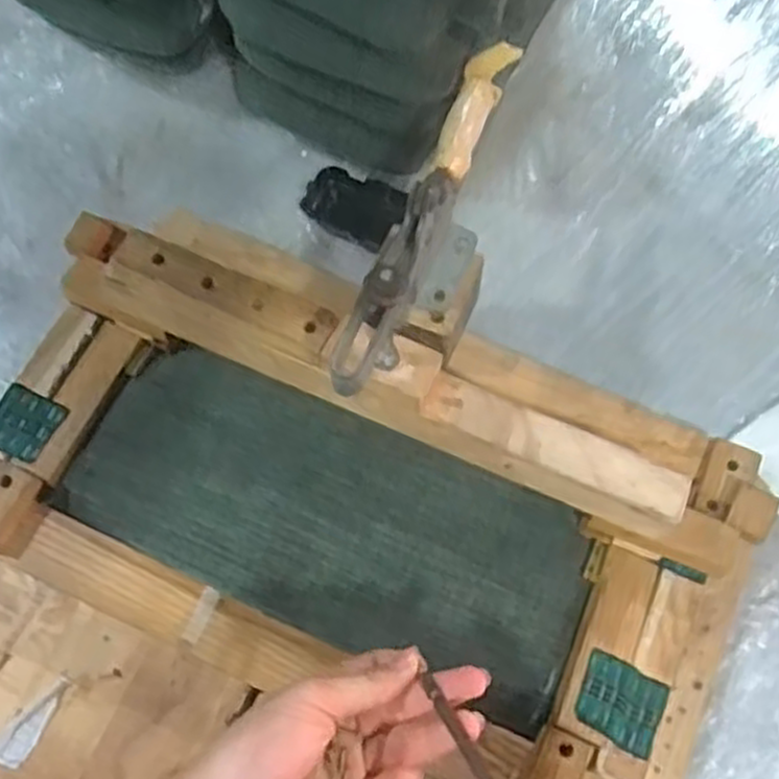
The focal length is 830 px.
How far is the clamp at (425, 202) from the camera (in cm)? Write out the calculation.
Opposite edges: (503, 41), (348, 397)
True size ≈ 24.3 cm
Apparent size = √((503 − 348)² + (397 − 41)²) = 388 px
Depth = focal length × true size / apparent size = 830 × 24.3 / 388 = 52.0 cm
